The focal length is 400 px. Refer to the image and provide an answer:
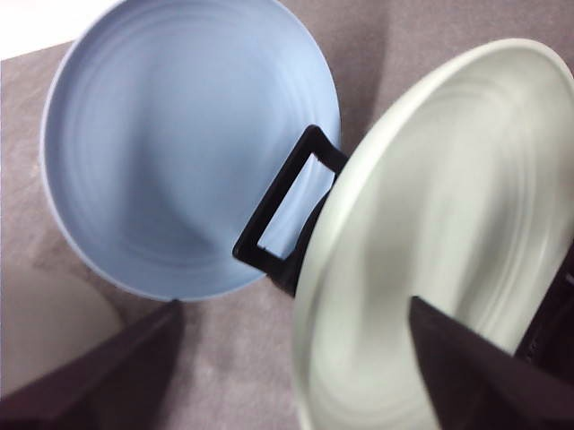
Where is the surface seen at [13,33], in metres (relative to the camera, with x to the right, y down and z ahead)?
(-0.407, -0.261, 0.584)

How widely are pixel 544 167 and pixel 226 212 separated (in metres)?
0.20

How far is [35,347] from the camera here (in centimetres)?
27.0

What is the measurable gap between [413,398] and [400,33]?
0.30 m

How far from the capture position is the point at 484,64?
0.14 meters

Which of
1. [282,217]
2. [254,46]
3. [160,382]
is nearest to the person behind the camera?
[160,382]

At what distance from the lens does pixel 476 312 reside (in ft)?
0.70

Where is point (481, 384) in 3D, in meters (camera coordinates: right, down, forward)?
(0.040, 0.036, 0.087)

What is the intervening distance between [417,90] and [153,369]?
4.11 inches

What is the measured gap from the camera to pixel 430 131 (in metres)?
0.15

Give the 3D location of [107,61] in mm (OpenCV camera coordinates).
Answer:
(-99, -81, 215)

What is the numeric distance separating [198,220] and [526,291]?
0.20 metres

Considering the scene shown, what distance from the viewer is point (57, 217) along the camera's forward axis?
0.707ft

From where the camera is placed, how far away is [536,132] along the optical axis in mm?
187

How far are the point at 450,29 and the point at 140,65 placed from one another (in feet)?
0.84

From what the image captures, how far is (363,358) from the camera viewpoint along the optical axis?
0.16 m

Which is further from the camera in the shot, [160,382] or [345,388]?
[345,388]

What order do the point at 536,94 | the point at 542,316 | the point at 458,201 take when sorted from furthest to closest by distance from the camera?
the point at 542,316 > the point at 458,201 > the point at 536,94

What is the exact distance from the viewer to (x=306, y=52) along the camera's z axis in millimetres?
272

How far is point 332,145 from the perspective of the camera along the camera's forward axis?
29.3 cm

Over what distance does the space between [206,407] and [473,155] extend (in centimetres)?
26.7

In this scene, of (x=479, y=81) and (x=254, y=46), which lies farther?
(x=254, y=46)

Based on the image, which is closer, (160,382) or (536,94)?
(160,382)
